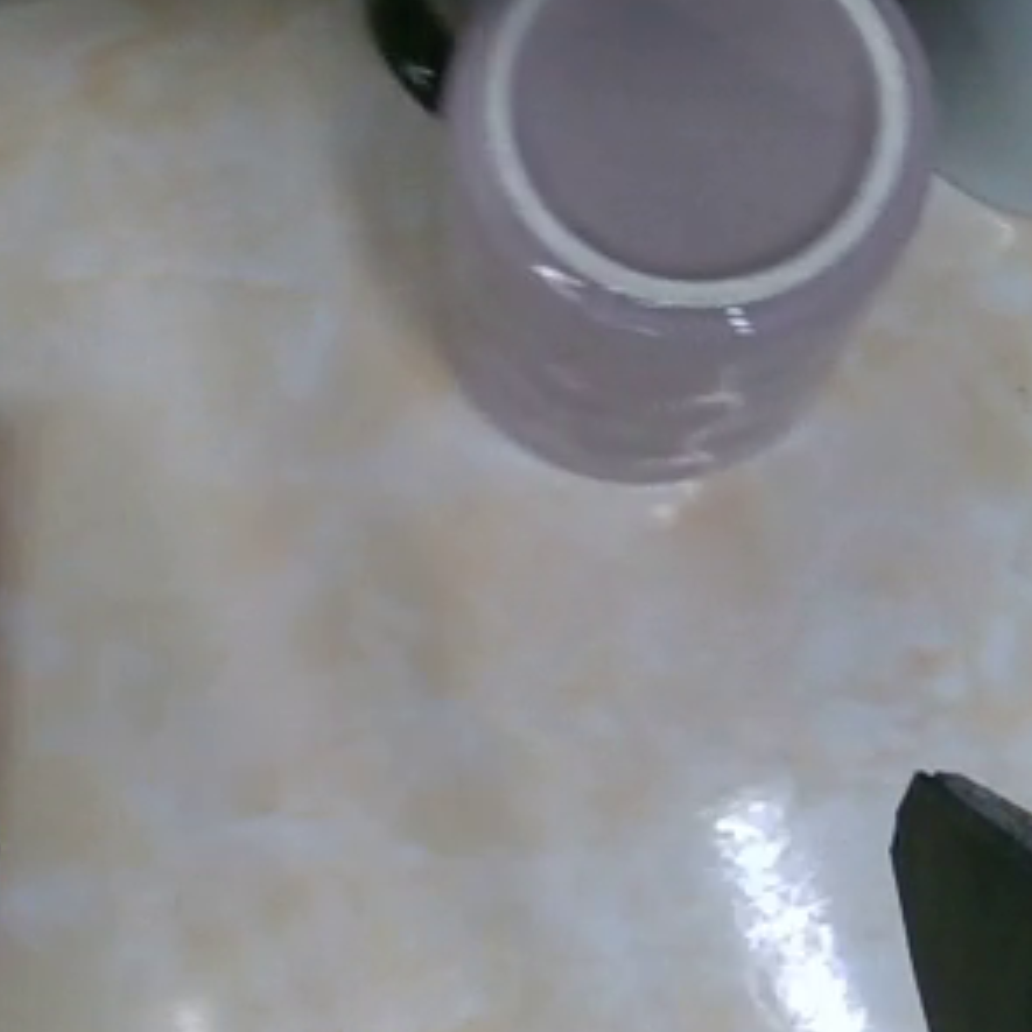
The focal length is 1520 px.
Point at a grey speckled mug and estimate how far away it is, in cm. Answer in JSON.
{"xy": [683, 99], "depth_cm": 25.1}
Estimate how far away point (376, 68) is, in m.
0.340
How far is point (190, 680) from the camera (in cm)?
32.0
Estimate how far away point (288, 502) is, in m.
0.326
